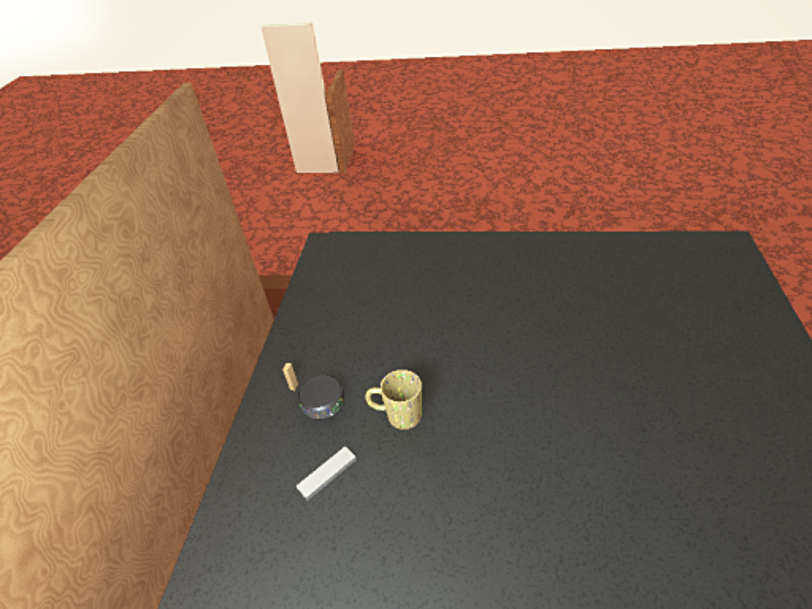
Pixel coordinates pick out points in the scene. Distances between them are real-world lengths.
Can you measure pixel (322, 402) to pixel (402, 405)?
16.7 centimetres
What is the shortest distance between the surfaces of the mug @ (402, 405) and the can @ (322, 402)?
5.6 centimetres
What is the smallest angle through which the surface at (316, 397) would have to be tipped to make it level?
0 degrees
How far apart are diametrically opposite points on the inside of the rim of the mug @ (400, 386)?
6.8 centimetres
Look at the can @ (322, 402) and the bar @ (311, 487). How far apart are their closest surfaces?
7.9 centimetres
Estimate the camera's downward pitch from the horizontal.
43 degrees
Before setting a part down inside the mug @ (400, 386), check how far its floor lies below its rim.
8.4 centimetres
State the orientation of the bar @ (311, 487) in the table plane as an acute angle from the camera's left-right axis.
43 degrees
